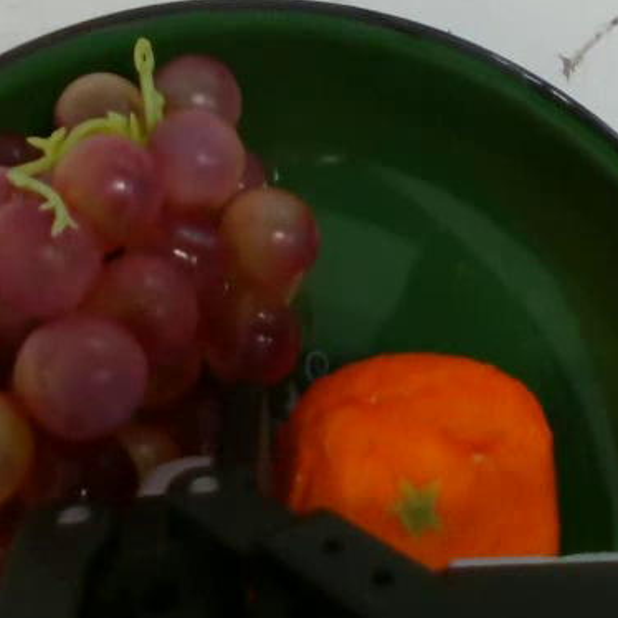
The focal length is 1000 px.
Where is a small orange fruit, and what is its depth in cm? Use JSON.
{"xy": [422, 442], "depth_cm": 17.8}
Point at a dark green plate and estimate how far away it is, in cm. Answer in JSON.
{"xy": [532, 187], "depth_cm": 22.4}
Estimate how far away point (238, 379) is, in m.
0.200
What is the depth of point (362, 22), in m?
0.214
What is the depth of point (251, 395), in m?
0.180
